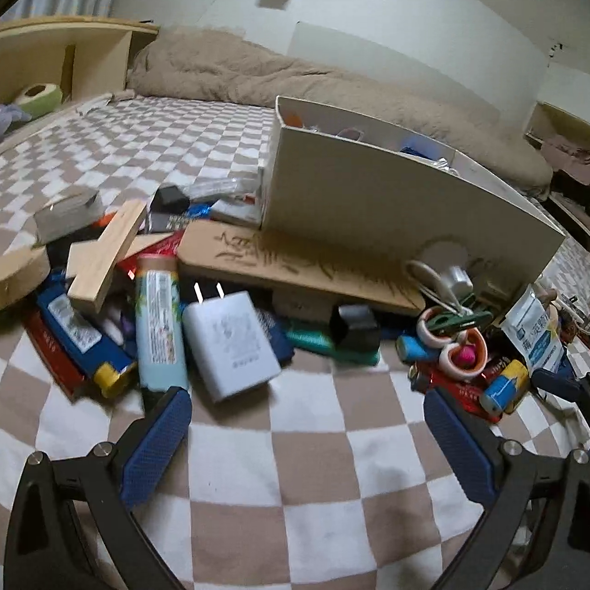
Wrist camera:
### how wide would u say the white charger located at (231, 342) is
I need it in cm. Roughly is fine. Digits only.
4

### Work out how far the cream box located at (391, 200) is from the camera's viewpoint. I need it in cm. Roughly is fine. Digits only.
17

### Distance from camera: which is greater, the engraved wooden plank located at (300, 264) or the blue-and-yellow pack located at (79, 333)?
engraved wooden plank

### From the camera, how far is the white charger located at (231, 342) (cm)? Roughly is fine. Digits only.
13

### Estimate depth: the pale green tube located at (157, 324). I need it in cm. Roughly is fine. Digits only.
12

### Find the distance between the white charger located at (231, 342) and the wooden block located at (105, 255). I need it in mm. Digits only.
89

